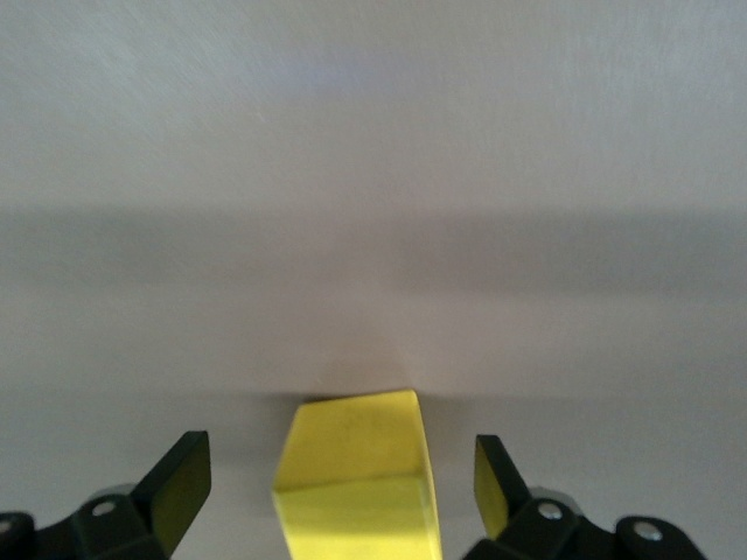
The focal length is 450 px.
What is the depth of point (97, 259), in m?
0.169
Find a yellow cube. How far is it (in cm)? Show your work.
Location: (356, 478)
Opposite edges: (272, 492), (432, 473)
Apparent size = √((432 - 272)² + (492 - 473)²) = 161 px
Physical size ≈ 5.1 cm
Distance = focal length · physical size / apparent size = 450 · 5.1 / 161 = 14.3 cm
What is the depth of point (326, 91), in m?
0.149
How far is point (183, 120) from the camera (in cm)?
15.3
